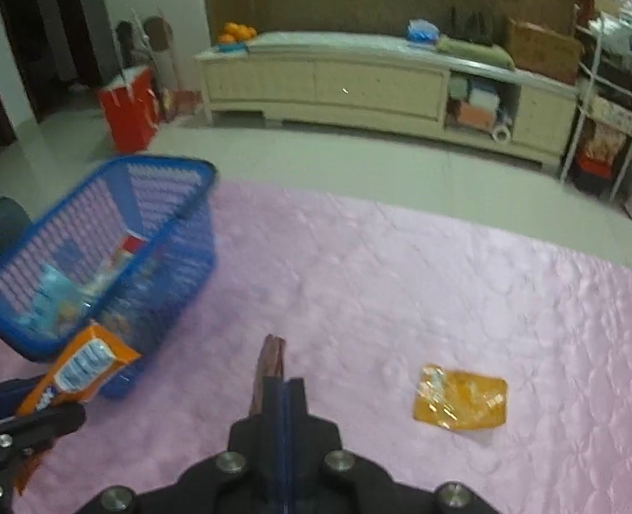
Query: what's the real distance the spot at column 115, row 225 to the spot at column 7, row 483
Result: ~0.41 m
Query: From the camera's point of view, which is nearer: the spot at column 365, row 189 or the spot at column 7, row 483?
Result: The spot at column 7, row 483
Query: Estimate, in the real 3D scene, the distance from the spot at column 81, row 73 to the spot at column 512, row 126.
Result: ~3.70 m
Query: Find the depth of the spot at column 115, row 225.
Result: ~0.44 m
